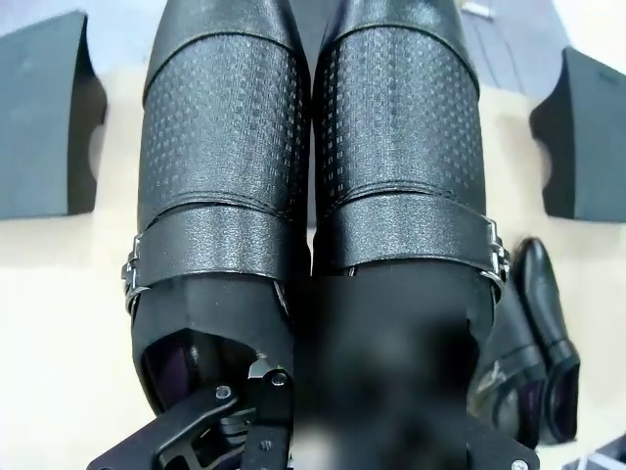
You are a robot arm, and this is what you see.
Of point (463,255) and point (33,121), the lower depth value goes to point (463,255).
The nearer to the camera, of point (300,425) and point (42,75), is point (300,425).
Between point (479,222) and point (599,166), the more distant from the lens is point (599,166).
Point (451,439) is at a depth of 3 inches.
